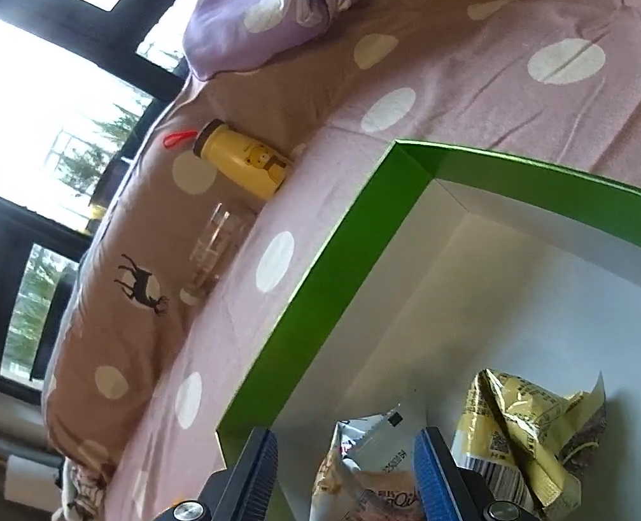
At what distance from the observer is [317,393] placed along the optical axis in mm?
236

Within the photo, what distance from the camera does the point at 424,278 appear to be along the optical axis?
23.7 cm

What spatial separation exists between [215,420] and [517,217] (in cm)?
34.0

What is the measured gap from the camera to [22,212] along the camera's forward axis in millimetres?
996

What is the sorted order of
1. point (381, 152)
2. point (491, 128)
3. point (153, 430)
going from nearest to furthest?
point (491, 128) → point (381, 152) → point (153, 430)

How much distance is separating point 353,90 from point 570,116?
12.88 inches

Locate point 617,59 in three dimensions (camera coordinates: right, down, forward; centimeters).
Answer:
(20.8, -16.3, 20.0)

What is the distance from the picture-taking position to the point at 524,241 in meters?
0.19

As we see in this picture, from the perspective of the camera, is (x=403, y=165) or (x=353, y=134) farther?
(x=353, y=134)

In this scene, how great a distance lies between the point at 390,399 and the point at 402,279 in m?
0.07

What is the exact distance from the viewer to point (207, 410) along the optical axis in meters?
0.40

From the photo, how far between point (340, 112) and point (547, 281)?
1.207 feet

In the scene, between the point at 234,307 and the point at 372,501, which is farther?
the point at 234,307

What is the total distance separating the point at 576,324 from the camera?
0.15 meters

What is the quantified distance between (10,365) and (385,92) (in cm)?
157.4

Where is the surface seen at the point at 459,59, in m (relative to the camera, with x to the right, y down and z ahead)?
(0.132, -0.209, 0.342)

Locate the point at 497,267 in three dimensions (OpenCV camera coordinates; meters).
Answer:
(0.096, 0.001, 0.201)

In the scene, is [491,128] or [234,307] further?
[234,307]

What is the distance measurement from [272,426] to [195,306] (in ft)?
1.24

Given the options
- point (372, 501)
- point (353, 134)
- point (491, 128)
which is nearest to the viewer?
point (372, 501)

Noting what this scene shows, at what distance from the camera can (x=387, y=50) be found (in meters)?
0.49

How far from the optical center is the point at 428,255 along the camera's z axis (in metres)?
0.23

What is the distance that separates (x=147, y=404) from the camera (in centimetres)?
60.8
